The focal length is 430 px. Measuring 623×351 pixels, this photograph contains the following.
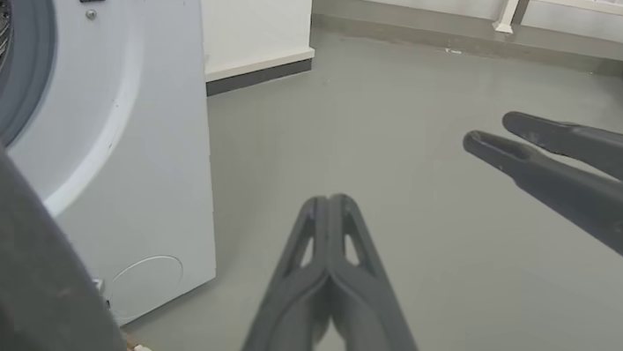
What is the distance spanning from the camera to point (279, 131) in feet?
3.617

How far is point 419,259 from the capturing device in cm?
80.6

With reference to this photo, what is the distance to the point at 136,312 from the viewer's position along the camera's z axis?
66.0 cm

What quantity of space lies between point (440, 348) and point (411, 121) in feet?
2.269

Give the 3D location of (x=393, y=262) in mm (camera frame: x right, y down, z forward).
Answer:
(153, 163, 799)

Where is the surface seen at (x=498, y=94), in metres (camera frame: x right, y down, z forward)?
(0.599, -0.260, 1.340)

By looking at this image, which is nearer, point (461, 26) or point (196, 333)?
point (196, 333)

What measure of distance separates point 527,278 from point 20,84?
824 millimetres

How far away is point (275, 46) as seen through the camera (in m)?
1.309

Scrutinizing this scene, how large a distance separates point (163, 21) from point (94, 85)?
9.5 centimetres

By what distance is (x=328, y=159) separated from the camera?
3.376ft

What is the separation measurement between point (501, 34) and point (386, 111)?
651 mm

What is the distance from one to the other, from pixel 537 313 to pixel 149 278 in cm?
64.4

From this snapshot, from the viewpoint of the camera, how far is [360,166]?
1018 millimetres

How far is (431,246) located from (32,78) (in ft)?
2.252

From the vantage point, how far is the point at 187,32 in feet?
1.504

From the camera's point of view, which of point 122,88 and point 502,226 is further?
point 502,226

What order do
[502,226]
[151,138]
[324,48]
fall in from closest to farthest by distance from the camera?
[151,138], [502,226], [324,48]

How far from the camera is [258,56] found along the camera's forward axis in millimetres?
1290

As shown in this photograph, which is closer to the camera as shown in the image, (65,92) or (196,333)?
(65,92)

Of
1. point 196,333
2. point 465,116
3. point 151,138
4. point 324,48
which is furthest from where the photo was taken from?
point 324,48

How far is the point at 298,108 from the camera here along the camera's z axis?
47.01 inches

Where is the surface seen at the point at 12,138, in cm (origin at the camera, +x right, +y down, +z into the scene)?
(-28.8, -3.5, 43.6)
